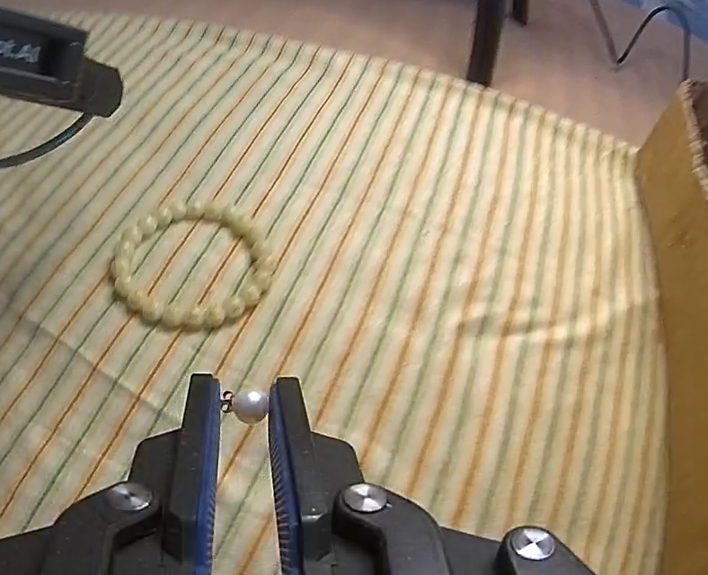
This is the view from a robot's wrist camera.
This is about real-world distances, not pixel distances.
measured distance the spot at pixel <40, 5> to the spot at pixel <54, 223> = 0.206m.
depth of the small pearl earring seen at <249, 405> = 0.125m.
the spot at pixel <16, 235> depth estimate = 0.195m.
camera-to-spot at pixel <598, 251> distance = 0.244m.
measured depth of the spot at pixel <54, 223> = 0.201m.
the spot at pixel <535, 536> observed depth = 0.071m.
viewer distance to the spot at pixel <348, 416> = 0.182m.
